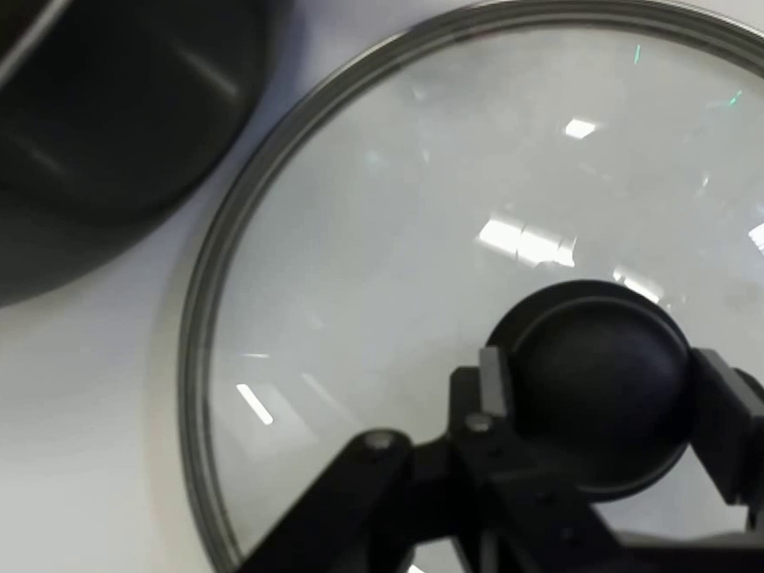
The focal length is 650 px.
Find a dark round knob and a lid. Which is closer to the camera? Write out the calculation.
Dark round knob: at (593, 344), depth ≈ 16.2 cm
Lid: at (558, 142), depth ≈ 22.1 cm
Compare the depths: 16.2 < 22.1
Closer to the camera: dark round knob
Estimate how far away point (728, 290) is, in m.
0.21
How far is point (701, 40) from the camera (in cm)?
21.9
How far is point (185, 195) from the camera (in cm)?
20.9
